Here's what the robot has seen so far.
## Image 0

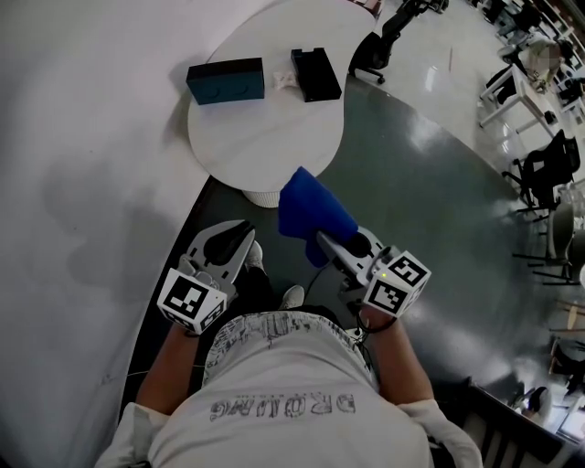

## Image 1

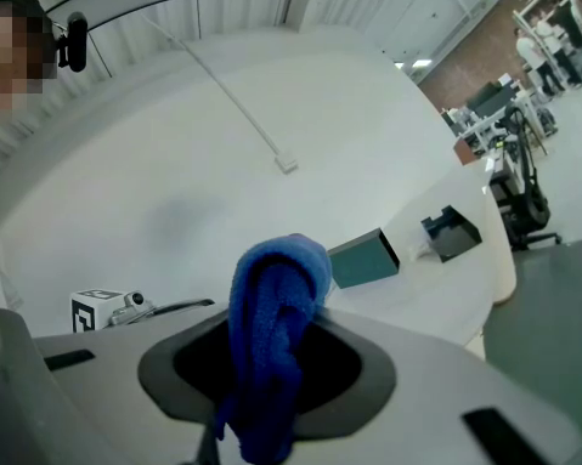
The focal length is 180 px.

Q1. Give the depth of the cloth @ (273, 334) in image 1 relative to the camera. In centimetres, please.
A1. 7.6 cm

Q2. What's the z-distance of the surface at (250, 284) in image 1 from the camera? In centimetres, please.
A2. 8.1 cm

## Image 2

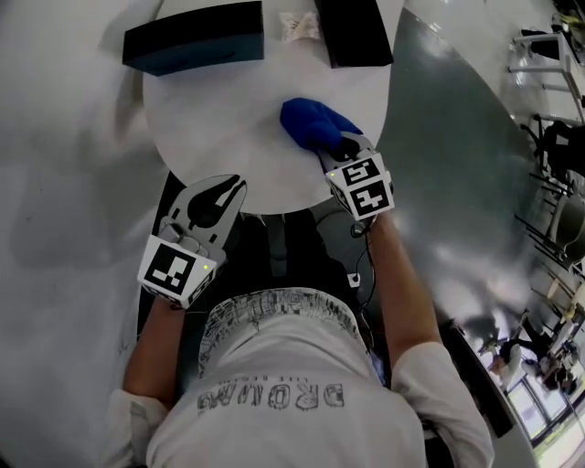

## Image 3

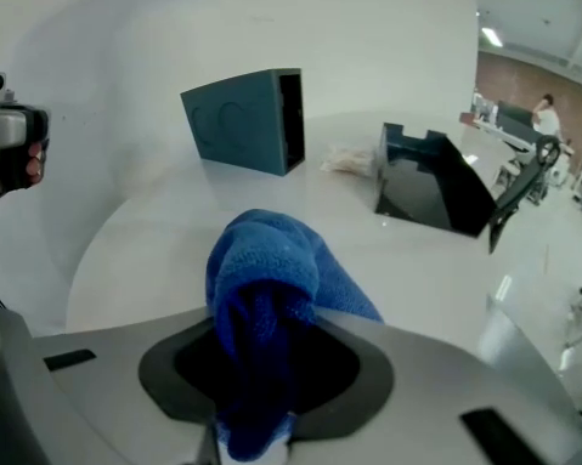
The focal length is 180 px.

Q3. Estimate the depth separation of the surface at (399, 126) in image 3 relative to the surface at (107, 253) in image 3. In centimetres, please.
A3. 12.2 cm

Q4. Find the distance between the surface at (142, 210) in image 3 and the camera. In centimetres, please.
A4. 24.3 cm

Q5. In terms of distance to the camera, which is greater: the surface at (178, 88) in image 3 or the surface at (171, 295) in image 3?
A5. The surface at (178, 88) in image 3

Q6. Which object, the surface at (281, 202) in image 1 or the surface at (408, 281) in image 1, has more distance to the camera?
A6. The surface at (281, 202) in image 1

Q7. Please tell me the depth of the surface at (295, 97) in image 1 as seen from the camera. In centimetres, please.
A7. 94.7 cm

